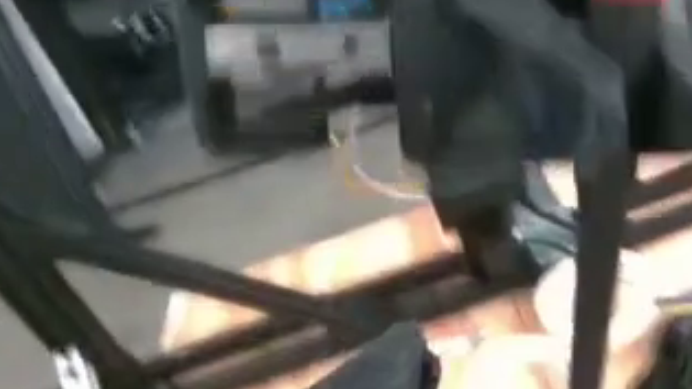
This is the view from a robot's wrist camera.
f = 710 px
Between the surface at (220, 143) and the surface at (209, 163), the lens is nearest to the surface at (220, 143).
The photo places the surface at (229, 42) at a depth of 0.2 meters.
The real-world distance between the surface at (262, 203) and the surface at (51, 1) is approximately 1.2 meters.
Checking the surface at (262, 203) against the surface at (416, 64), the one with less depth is the surface at (416, 64).
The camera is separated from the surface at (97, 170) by 3.5 meters.
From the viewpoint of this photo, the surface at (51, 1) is 3.2 meters away.
